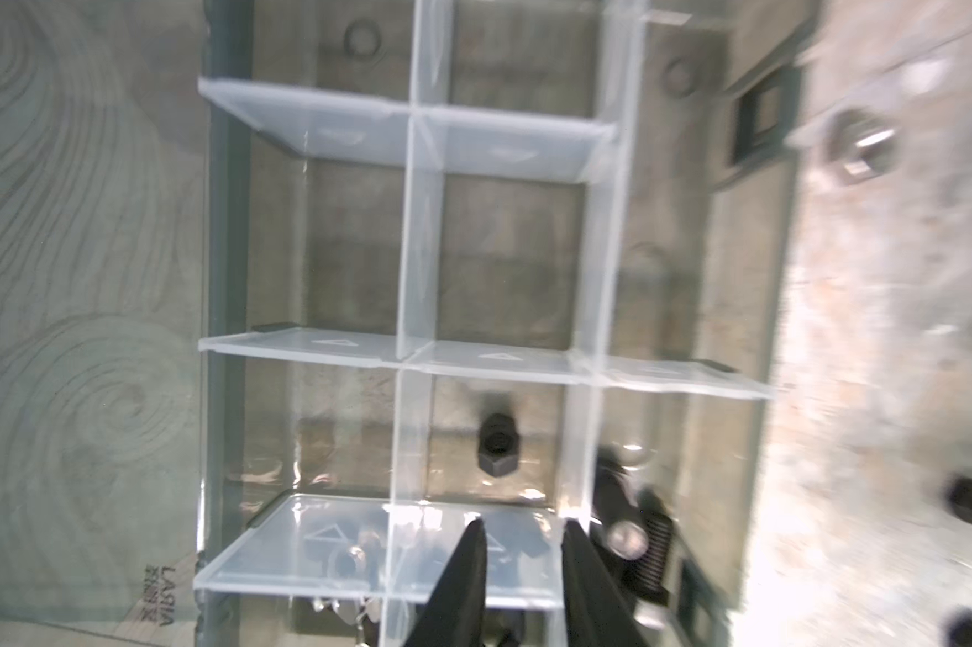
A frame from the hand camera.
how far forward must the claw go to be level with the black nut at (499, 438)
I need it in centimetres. 6.4 centimetres
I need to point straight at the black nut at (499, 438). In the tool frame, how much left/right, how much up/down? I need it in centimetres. 0.9 centimetres left, 2.8 centimetres down
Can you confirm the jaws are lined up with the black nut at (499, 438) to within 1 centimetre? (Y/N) N
